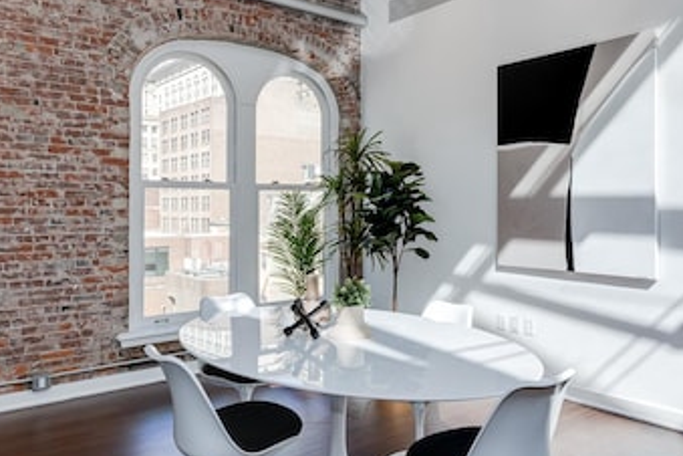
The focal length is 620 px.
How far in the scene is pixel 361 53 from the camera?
624 centimetres

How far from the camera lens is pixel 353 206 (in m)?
5.85

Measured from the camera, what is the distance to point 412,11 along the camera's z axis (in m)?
5.60

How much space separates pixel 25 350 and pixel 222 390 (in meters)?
1.37

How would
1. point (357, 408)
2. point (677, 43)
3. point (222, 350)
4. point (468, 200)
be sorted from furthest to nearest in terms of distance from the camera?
point (468, 200), point (357, 408), point (677, 43), point (222, 350)

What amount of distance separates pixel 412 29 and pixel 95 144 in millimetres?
2879

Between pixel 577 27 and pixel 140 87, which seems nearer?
pixel 577 27

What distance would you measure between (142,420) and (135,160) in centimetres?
196

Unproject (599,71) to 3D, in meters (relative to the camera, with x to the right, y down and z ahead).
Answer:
(1.74, -1.05, 3.95)

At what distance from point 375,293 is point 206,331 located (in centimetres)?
325

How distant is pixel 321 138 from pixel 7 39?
107 inches

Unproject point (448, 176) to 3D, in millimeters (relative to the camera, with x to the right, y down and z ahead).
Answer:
(945, -453, 5284)

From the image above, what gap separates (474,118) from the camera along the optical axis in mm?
5009

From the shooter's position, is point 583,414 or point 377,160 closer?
point 583,414

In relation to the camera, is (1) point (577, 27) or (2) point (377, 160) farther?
(2) point (377, 160)

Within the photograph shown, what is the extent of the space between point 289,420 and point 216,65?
3585mm

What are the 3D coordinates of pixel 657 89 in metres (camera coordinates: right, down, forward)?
(2.00, -0.87, 3.67)

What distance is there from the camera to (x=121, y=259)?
492 centimetres

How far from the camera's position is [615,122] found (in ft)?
12.7

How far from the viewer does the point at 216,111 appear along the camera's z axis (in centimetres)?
545

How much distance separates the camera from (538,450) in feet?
6.35

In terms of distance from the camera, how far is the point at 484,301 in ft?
16.2

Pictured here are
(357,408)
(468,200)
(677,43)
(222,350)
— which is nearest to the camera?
(222,350)
